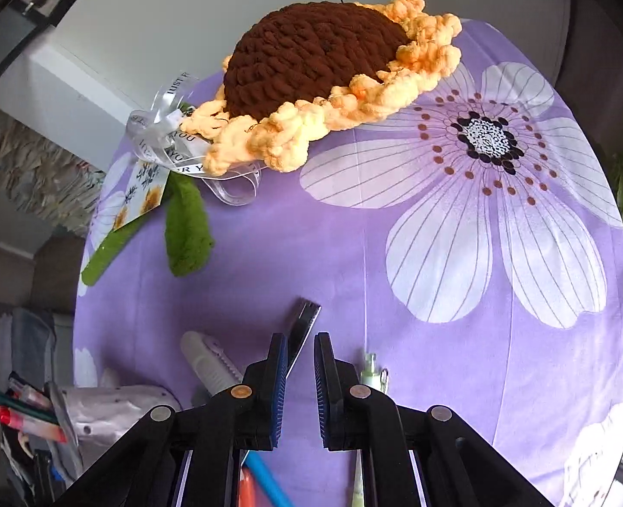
Query: distance from camera to the spot at (327, 145) in inches? Roughly is fine.
Result: Roughly 7 inches.
Query: please estimate depth for the spot at (354, 486)
(in inches) Roughly is fine.
Result: It's roughly 4 inches from the lens.
Query: What's the distance between the spot at (172, 313) and the spot at (208, 110) in inches? Roughly is fine.
Result: Just about 6 inches.
Query: Depth of the spot at (214, 222) from the viewer in inches? Roughly is fine.
Result: It's 8 inches away.
Query: If I'm looking through this camera, how far away is the spot at (208, 110) in inches? Roughly is fine.
Result: 6 inches from the camera.
